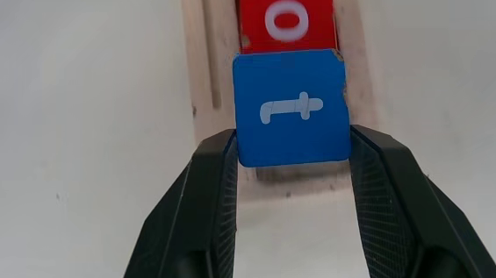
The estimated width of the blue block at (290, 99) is 3.0cm.
